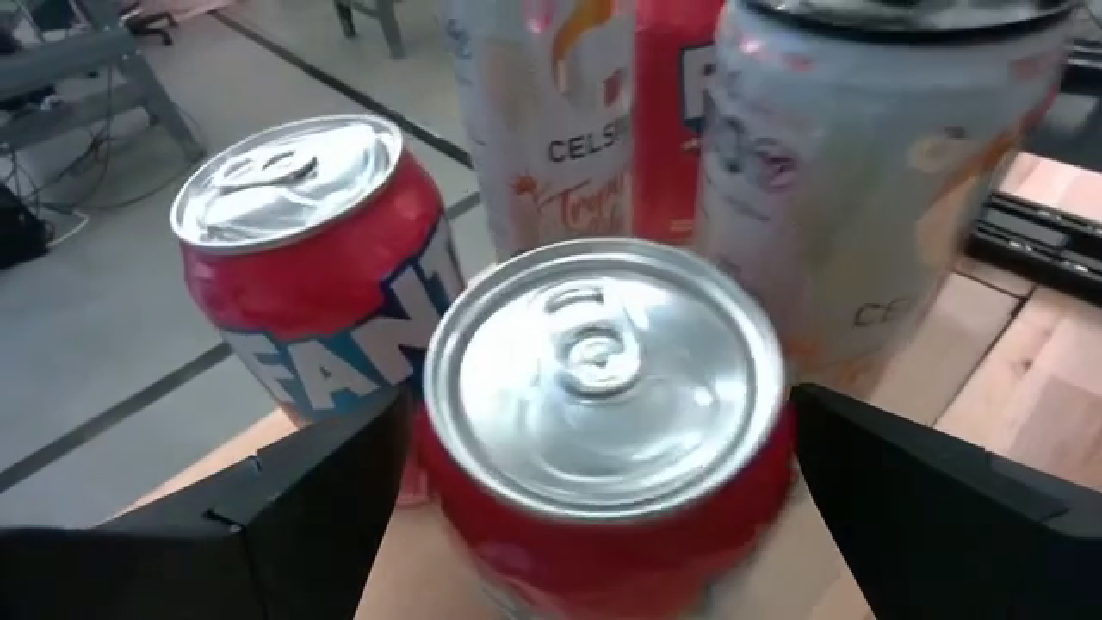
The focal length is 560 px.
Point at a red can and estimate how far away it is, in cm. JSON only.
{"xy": [675, 31], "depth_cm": 20.6}
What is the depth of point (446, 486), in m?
0.090
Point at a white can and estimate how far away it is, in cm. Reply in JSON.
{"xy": [541, 50], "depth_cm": 14.8}
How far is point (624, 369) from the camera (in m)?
0.090
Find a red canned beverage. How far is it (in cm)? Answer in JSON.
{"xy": [312, 224], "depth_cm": 11.8}
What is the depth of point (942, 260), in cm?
11.2
